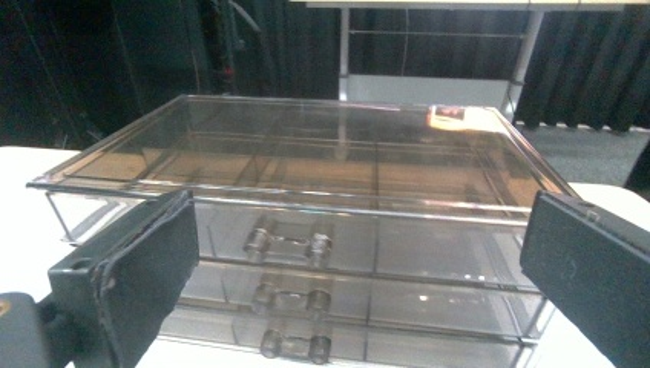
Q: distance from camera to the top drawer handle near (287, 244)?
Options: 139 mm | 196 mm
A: 139 mm
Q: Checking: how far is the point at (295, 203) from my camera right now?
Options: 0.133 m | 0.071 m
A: 0.133 m
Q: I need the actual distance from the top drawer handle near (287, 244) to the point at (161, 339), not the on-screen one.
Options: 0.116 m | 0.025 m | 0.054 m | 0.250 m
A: 0.116 m
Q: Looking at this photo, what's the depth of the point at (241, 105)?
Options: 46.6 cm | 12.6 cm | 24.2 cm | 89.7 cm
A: 24.2 cm
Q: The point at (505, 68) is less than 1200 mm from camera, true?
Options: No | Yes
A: No
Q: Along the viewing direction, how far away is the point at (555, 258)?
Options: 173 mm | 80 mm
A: 80 mm
